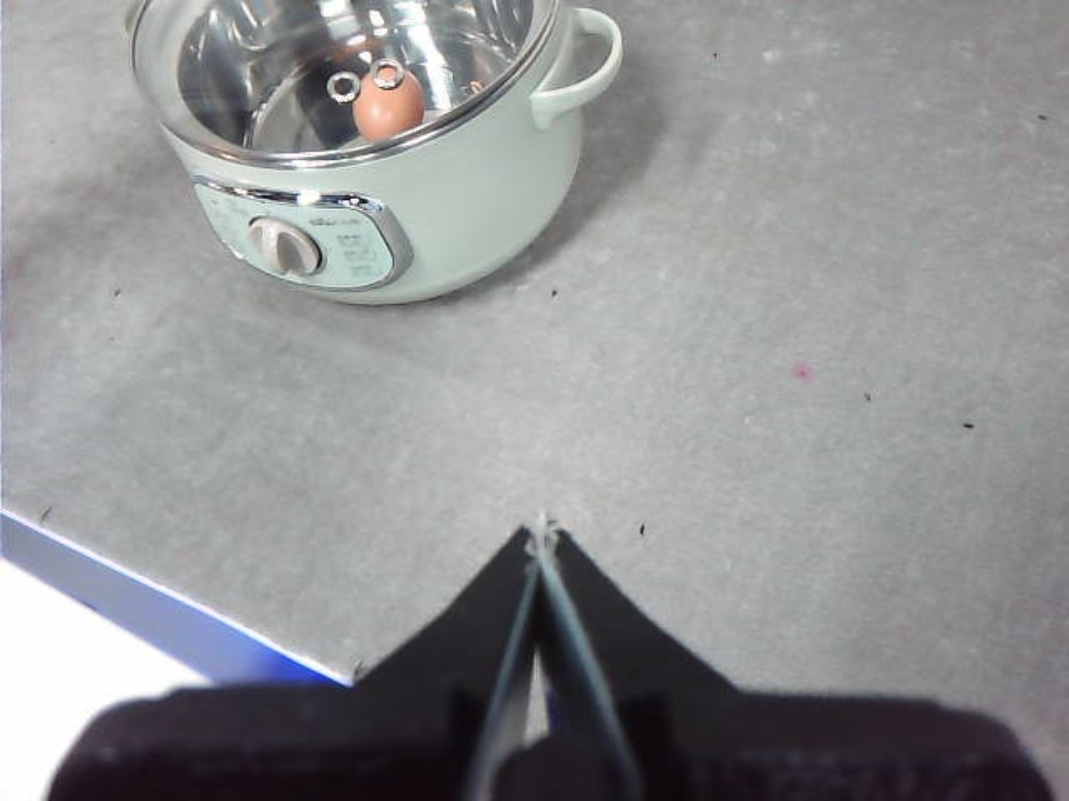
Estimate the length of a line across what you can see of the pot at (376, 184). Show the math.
Physical size: about 22.7 cm
Edge pixels: (176, 152), (580, 152)
Apparent size = 580 - 176 = 404 px
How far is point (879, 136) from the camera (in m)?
0.505
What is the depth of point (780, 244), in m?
0.474
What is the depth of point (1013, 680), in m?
0.349
